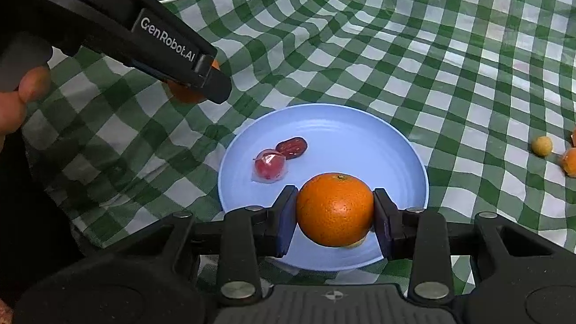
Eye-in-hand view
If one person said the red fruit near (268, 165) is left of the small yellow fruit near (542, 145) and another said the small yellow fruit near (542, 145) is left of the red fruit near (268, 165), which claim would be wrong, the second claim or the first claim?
the second claim

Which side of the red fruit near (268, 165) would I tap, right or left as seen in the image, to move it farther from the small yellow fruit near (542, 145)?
right

